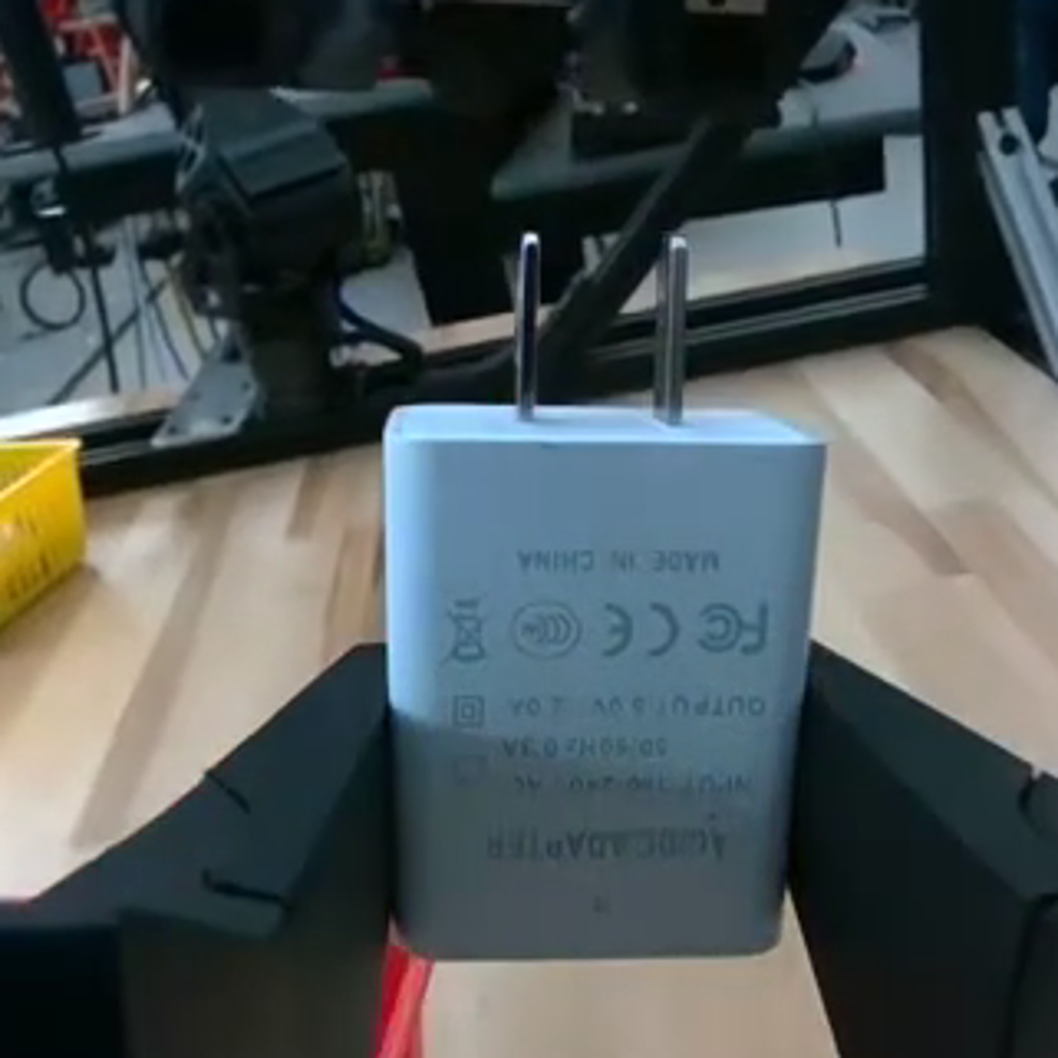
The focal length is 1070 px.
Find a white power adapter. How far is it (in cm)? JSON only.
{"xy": [601, 529], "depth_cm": 8.5}
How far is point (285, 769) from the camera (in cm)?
7.6
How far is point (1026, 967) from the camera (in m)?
0.062
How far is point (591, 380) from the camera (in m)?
0.565
